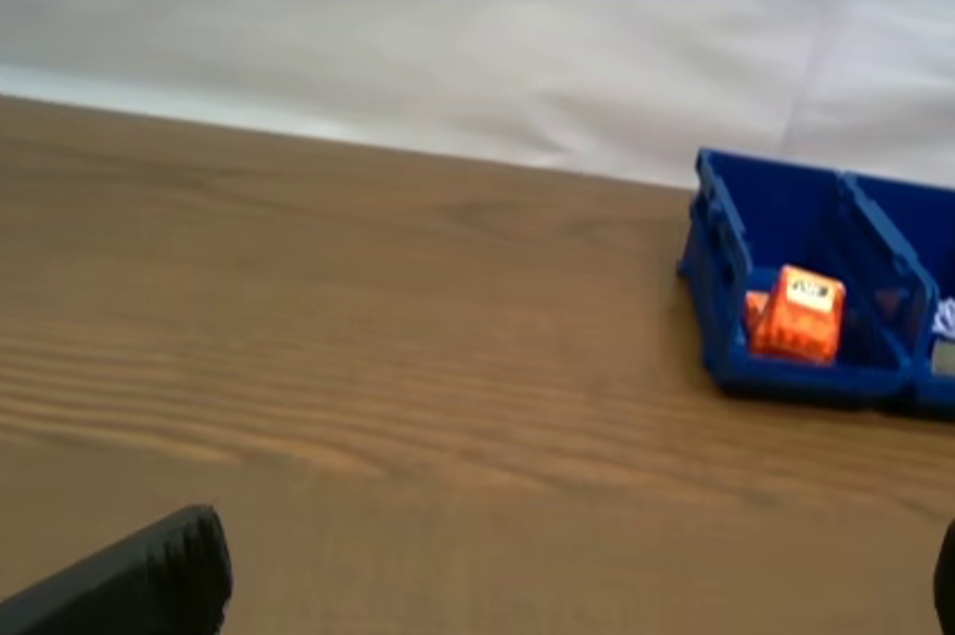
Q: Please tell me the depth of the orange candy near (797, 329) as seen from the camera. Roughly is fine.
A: It's roughly 39 centimeters from the lens.
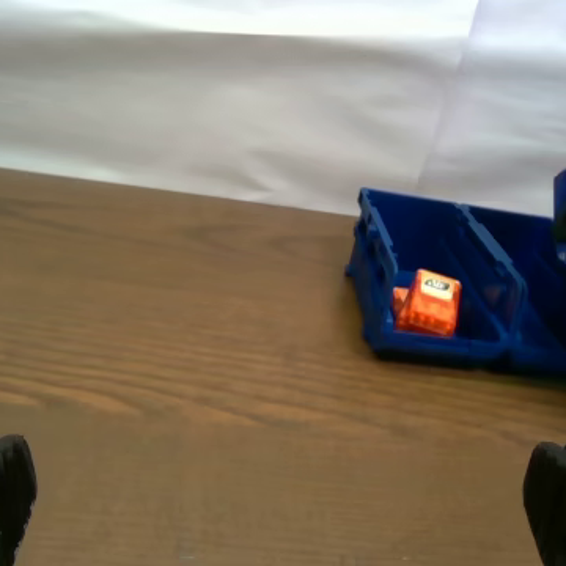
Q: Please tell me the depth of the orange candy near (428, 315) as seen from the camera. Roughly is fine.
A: It's roughly 39 centimeters from the lens.
